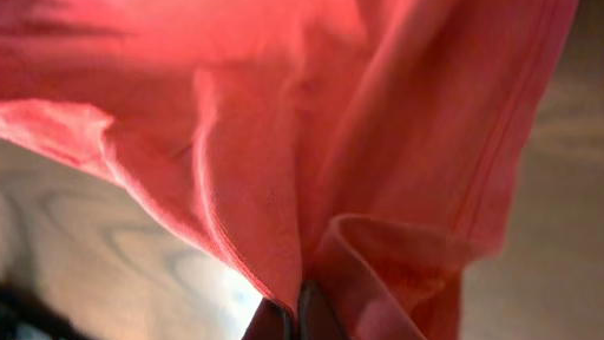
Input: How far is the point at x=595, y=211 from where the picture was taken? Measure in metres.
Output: 0.284 metres
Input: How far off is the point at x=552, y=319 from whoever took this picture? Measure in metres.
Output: 0.307 metres
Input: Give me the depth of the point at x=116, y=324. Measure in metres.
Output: 0.484 metres
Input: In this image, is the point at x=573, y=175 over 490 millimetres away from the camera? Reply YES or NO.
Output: NO
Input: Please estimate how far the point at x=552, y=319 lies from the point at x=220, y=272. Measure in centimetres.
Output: 30.7 centimetres
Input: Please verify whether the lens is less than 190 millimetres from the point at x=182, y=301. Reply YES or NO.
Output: NO
